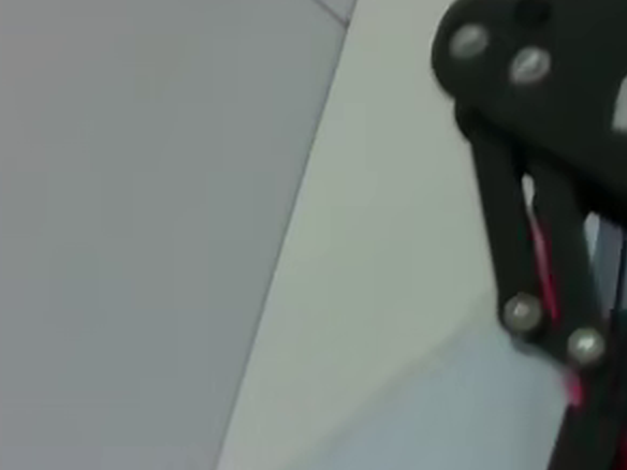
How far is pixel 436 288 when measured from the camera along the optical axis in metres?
0.50

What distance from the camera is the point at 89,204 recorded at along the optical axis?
1.770 ft

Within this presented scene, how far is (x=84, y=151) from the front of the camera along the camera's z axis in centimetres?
54.7

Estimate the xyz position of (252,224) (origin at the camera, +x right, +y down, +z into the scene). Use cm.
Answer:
(-2.9, -0.5, 61.1)

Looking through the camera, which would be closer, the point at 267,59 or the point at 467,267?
the point at 467,267

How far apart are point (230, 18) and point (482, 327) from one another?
0.817 feet

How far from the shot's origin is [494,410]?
429 millimetres

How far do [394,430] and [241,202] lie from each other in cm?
17.8

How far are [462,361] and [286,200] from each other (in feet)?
0.65

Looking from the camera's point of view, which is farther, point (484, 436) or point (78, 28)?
point (78, 28)

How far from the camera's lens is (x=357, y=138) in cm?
63.8

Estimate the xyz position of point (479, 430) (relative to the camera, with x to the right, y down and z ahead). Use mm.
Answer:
(54, 64, 429)

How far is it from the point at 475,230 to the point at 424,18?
185mm

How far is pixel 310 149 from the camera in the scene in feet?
2.18

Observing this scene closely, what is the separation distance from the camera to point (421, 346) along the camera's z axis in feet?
1.60

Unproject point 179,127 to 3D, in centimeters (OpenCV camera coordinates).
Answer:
(-6.1, -4.9, 59.4)

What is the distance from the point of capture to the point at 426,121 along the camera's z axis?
0.59 meters

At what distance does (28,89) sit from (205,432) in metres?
0.16

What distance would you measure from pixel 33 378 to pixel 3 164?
0.284 ft

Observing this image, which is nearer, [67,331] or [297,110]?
[67,331]

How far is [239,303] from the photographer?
590mm
